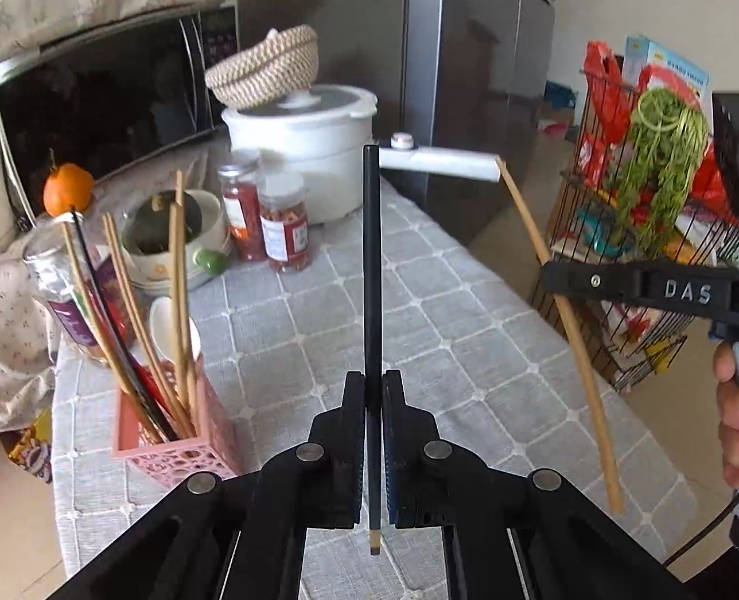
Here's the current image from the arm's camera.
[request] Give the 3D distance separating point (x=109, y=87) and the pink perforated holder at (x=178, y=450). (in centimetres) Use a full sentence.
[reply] The vector from point (x=109, y=87) to the pink perforated holder at (x=178, y=450) has a length of 55.4 centimeters.
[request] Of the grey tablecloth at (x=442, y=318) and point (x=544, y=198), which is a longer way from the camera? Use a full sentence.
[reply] Of the two, the grey tablecloth at (x=442, y=318) and point (x=544, y=198), the farther is point (x=544, y=198).
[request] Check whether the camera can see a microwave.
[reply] yes
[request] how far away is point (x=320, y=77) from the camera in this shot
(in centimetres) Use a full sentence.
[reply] From where the picture was taken, point (x=320, y=77) is about 64.9 centimeters away.
